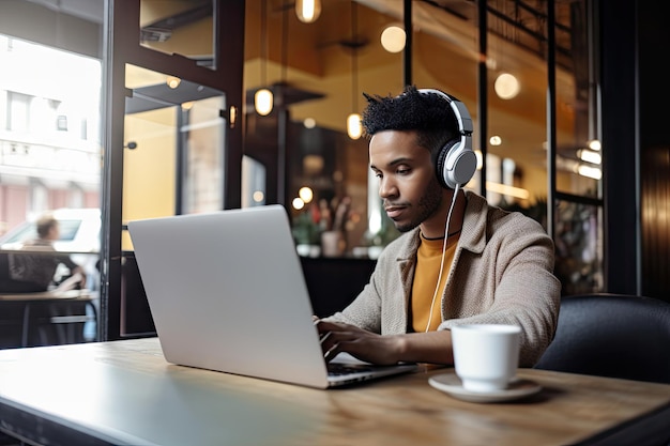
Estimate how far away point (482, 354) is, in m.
0.87
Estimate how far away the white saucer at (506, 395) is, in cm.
89.2
